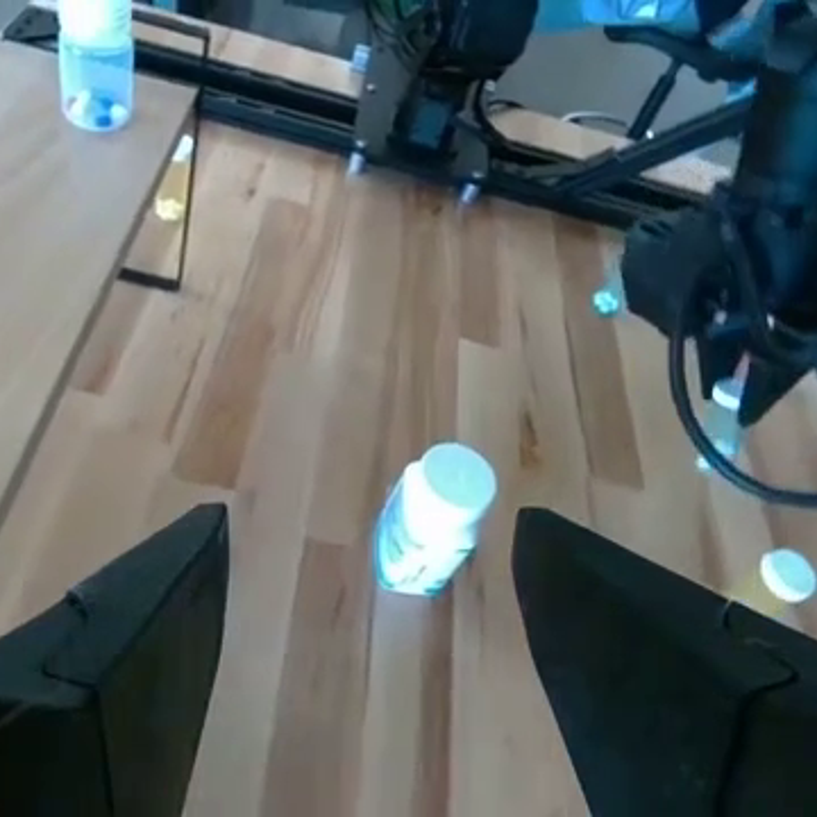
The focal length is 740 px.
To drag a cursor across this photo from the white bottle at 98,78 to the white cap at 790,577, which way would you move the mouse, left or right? right
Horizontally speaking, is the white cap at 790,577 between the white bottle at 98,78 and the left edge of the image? no
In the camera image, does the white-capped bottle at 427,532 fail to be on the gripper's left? yes
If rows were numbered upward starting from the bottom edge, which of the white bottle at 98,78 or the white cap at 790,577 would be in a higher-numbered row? the white bottle
